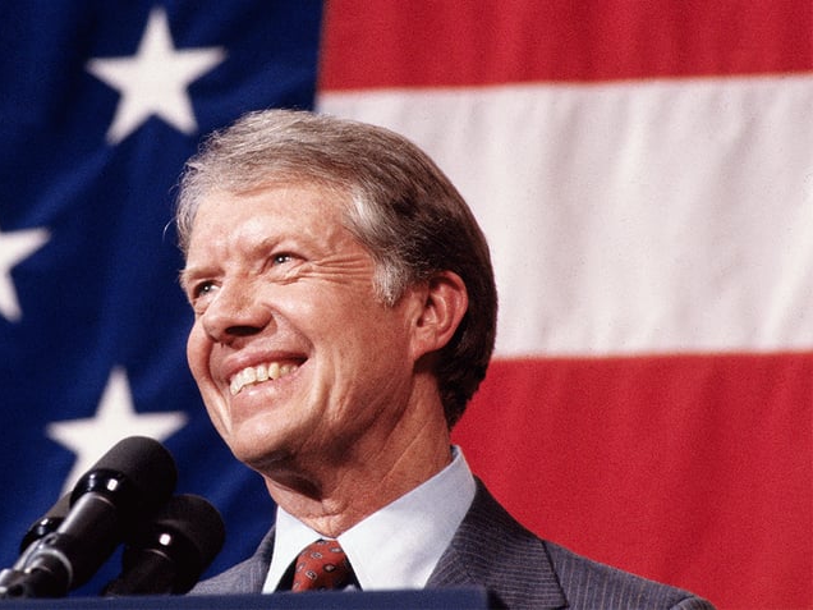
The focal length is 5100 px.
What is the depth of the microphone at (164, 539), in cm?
378.2
